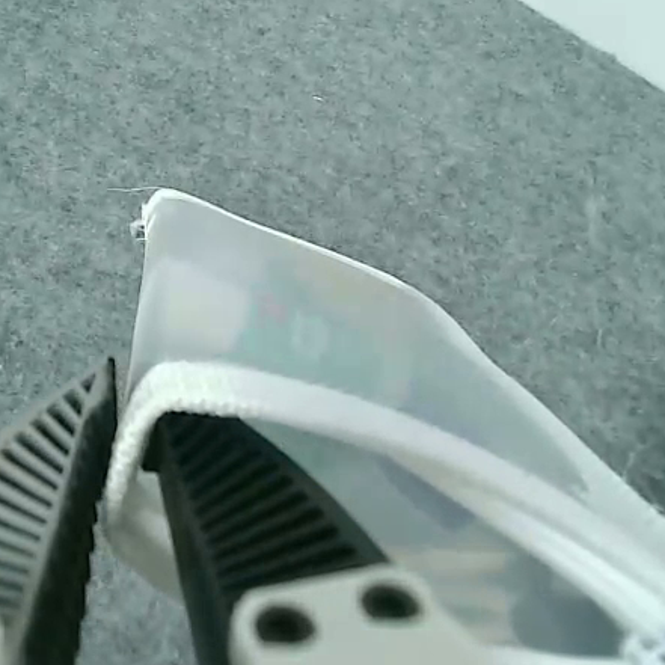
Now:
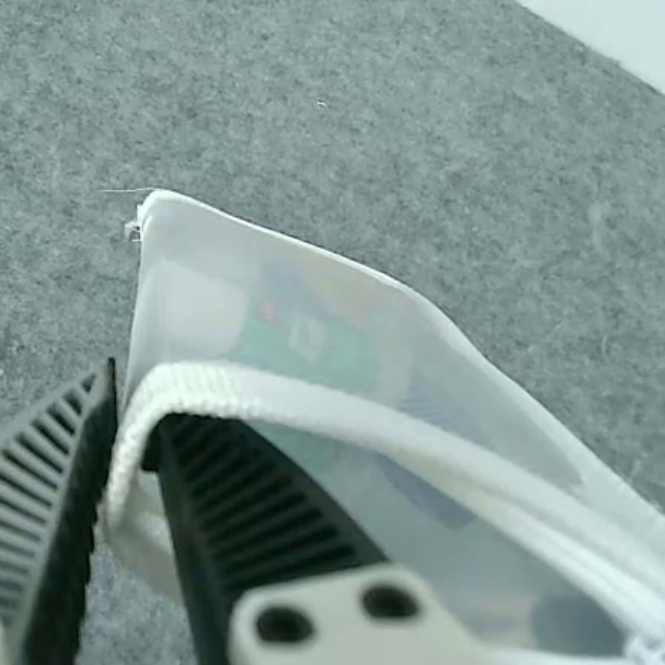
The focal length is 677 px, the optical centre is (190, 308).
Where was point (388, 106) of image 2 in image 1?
[384, 101]
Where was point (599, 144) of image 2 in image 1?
[594, 138]
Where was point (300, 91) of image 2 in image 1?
[297, 86]
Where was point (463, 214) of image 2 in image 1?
[459, 209]
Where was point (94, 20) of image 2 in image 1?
[91, 15]
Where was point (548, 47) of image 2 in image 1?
[543, 41]
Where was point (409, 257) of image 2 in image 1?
[406, 251]
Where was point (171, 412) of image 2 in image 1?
[169, 410]
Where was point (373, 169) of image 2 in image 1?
[370, 164]
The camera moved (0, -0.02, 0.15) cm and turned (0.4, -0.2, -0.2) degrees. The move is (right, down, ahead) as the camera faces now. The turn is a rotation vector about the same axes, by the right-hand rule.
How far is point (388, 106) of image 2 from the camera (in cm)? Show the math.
In image 1: (384, 101)
Lens distortion: small
Without the rotation = (384, 101) rotated by (-0.4, 0.2, 0.2) degrees = (387, 107)
Parallax in x = 387 - 388 = -1 px, too small to triangulate
Estimated depth ≈ 41.0 cm
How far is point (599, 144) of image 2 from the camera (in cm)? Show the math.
In image 1: (594, 138)
Lens distortion: small
Without the rotation = (594, 138) rotated by (-0.4, 0.2, 0.2) degrees = (597, 144)
Parallax in x = 597 - 599 = -2 px, too small to triangulate
Estimated depth ≈ 43.3 cm
